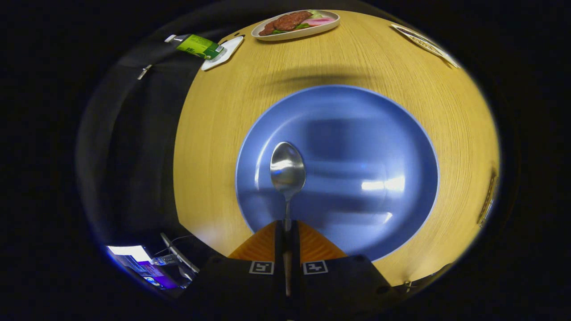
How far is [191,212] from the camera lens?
28.7cm

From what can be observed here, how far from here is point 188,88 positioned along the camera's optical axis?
528mm

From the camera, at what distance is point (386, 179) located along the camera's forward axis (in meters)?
0.119

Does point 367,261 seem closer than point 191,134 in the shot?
Yes

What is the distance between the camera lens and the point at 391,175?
0.117 m

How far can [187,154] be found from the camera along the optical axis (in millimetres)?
283

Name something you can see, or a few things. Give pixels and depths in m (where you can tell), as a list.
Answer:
- metal spoon (287,171): 0.156 m
- large blue plate (383,134): 0.117 m
- round wooden table (214,147): 0.235 m
- lit screen (134,257)
- green bottle (198,45)

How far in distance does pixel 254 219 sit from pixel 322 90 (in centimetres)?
17.7

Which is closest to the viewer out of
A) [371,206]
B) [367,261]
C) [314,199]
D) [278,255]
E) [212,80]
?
[367,261]

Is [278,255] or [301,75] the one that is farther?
[301,75]

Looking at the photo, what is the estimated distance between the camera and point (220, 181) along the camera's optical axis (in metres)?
0.227

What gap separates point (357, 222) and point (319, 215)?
0.144 ft

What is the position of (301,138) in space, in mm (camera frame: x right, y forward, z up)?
(13, 155, 34)

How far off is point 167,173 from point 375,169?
32.98 inches

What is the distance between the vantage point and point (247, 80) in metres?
0.206

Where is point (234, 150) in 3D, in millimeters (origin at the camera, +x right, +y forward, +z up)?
(-83, 212, 28)

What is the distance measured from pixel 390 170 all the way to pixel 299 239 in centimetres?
10.9

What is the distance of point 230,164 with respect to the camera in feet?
0.710
